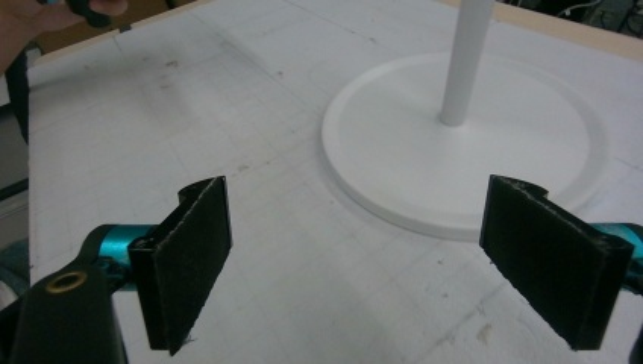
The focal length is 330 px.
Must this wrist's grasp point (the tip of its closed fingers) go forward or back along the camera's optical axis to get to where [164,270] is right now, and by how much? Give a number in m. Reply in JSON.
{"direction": "back", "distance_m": 0.045}

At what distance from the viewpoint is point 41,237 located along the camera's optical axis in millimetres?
248

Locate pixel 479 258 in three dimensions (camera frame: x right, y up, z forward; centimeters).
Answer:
(9.4, -4.5, 19.3)

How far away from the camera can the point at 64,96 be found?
398mm

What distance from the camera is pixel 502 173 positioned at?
0.22 metres

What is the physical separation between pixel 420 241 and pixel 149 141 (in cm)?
25.9

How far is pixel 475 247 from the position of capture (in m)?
0.20

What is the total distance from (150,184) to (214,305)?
0.13 meters

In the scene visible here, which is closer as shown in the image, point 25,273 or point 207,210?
point 207,210

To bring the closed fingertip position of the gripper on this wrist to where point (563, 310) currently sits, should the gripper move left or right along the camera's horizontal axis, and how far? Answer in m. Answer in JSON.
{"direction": "right", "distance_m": 0.046}

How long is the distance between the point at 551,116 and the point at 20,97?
0.58 meters

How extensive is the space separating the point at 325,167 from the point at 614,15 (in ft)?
5.56

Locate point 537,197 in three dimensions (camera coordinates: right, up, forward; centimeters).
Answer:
(5.5, -0.4, 8.3)

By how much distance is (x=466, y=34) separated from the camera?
0.20m

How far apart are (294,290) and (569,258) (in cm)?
14.8

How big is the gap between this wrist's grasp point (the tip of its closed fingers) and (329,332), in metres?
0.10

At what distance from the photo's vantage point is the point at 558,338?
0.527ft

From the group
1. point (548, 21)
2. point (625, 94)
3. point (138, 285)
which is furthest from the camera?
point (548, 21)

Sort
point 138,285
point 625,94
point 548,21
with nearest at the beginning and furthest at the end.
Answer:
1. point 138,285
2. point 625,94
3. point 548,21

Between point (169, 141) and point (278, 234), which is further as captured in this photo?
point (169, 141)

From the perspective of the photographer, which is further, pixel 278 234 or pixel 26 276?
pixel 26 276

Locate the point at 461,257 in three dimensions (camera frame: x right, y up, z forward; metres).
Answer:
(0.084, -0.044, 0.195)

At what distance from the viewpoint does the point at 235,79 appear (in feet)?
1.21

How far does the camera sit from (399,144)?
249 mm

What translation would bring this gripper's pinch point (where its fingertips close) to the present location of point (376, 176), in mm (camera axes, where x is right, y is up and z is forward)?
(31, 12, 119)

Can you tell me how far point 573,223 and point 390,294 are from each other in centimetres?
12.6

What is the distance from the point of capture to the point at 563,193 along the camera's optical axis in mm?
202
